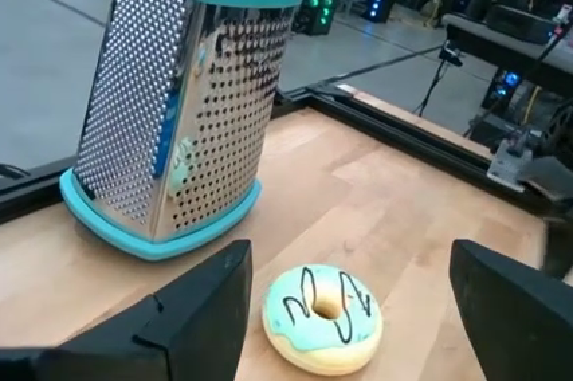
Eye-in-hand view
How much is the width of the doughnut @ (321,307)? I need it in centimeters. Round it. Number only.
8
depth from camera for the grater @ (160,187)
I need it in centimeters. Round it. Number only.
28
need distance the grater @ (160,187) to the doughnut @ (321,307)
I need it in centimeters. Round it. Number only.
13
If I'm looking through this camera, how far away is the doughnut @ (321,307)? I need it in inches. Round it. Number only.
12
